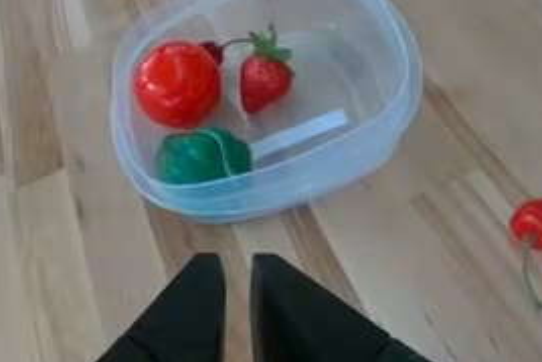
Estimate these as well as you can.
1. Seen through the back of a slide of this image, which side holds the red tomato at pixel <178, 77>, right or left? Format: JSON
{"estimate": "right"}
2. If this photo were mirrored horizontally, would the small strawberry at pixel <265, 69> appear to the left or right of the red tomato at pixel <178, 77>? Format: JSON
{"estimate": "left"}
